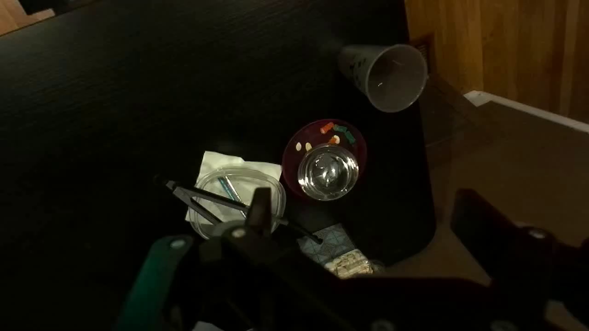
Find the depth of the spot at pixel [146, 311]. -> 8 cm.
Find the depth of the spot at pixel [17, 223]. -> 63 cm.
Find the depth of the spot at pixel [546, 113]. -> 133 cm.
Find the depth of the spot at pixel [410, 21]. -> 138 cm.
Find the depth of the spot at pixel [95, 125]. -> 58 cm.
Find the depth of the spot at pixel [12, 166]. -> 58 cm.
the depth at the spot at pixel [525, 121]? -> 132 cm.
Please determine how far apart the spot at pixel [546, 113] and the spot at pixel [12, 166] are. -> 166 cm.
